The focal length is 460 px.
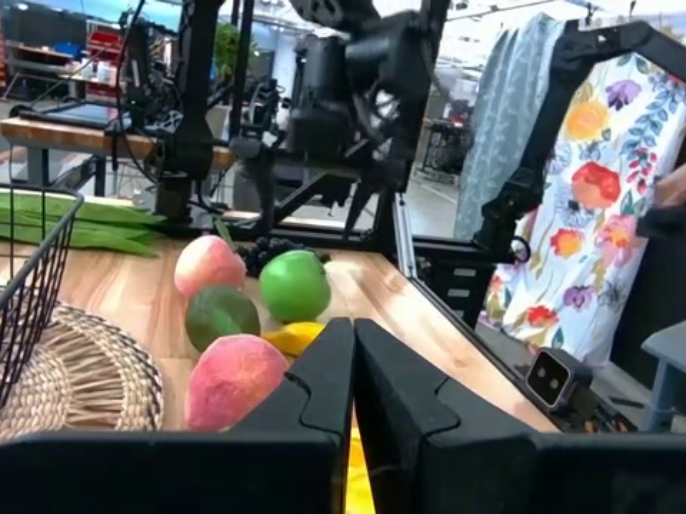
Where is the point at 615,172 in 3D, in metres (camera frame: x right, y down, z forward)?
(1.201, -0.375, 2.102)

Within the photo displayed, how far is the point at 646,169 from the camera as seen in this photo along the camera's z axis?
199.3 centimetres

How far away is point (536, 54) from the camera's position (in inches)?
108.46

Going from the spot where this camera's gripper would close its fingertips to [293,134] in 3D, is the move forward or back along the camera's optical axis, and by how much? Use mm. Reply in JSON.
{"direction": "forward", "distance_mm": 369}

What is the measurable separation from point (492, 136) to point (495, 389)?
2.860 meters

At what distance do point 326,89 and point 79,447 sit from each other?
50.3 centimetres

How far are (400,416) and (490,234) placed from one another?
0.897 metres

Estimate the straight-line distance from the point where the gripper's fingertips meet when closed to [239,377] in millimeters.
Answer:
227

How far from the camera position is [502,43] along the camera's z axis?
3.204 metres

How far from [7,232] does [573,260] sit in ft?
7.442

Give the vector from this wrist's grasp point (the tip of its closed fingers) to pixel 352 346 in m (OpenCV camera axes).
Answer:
(-0.002, -0.003, -0.022)

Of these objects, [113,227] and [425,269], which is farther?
[425,269]

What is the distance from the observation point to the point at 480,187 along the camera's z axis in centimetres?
314.4

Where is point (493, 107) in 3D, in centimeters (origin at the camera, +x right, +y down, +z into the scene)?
(100.6, -99.9, 315.5)

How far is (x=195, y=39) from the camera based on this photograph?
640 mm

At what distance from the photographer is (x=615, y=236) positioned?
208.4 centimetres

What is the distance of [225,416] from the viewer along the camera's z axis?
0.309 meters

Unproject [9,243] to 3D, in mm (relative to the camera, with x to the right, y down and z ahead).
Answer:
(-441, -18, 582)

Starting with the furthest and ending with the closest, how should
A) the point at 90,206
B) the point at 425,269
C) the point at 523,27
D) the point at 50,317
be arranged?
1. the point at 523,27
2. the point at 425,269
3. the point at 90,206
4. the point at 50,317

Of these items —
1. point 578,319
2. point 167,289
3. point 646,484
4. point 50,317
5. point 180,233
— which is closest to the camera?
point 646,484

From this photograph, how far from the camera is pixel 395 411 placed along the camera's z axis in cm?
7.0

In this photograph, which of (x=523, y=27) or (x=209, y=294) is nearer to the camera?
(x=209, y=294)

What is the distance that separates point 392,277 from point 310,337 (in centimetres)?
30.6

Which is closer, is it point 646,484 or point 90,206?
point 646,484

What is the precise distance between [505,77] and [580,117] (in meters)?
0.875

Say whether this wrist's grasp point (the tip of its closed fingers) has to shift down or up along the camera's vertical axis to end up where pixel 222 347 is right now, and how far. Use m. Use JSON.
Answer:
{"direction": "down", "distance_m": 0.046}

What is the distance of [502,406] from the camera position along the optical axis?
0.460 metres
